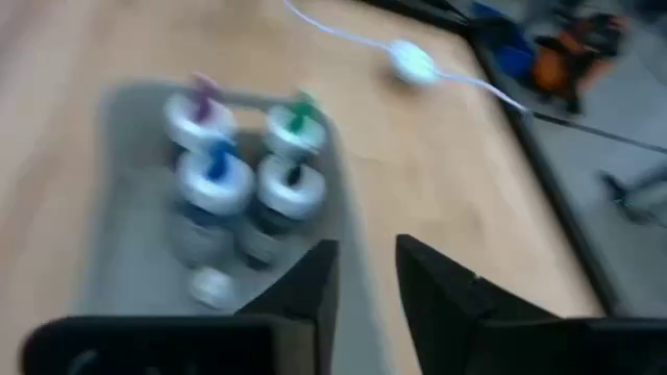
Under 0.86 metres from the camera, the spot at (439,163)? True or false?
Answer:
true
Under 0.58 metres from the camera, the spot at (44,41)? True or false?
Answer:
true
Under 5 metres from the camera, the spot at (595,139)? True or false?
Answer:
true
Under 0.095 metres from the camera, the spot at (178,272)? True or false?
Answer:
false
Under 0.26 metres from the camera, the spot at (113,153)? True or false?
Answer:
true
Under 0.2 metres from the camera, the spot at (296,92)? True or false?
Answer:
false
